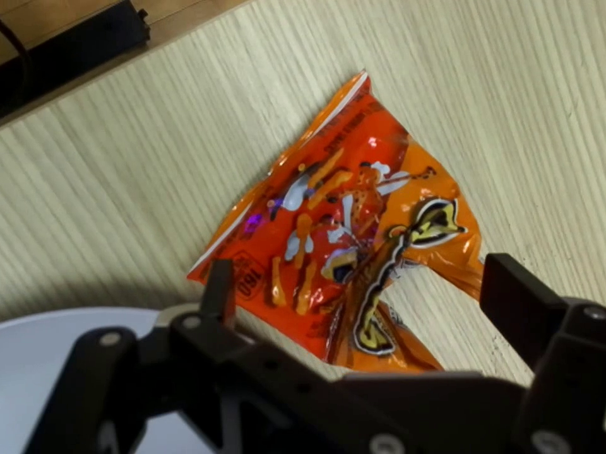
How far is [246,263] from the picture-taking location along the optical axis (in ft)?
0.634

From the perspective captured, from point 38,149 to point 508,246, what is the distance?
234mm

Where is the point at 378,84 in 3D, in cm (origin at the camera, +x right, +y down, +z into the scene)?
(3.5, -6.8, 22.0)

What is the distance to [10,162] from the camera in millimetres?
185

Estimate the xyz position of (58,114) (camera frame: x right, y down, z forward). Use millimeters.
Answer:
(-103, -47, 187)

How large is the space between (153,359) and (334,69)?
0.158 metres

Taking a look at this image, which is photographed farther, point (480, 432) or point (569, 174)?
point (569, 174)

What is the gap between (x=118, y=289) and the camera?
205 millimetres

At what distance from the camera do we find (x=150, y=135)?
7.79 inches

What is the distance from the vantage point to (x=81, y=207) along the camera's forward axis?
0.640ft

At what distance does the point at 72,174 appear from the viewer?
0.630 feet

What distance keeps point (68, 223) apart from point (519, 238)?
224 millimetres

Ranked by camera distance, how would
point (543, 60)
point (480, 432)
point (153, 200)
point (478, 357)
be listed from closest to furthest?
1. point (480, 432)
2. point (153, 200)
3. point (543, 60)
4. point (478, 357)

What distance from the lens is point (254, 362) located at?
90 mm

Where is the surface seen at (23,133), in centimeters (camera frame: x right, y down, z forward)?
(-11.7, -3.9, 18.5)

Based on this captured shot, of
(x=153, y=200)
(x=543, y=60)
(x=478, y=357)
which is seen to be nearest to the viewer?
(x=153, y=200)

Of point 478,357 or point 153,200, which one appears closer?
point 153,200

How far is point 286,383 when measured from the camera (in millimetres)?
84

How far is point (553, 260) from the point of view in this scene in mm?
261

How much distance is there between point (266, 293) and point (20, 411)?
124 mm

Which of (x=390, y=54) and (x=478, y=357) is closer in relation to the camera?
(x=390, y=54)

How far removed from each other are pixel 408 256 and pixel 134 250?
0.119m

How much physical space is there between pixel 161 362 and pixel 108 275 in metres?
0.112
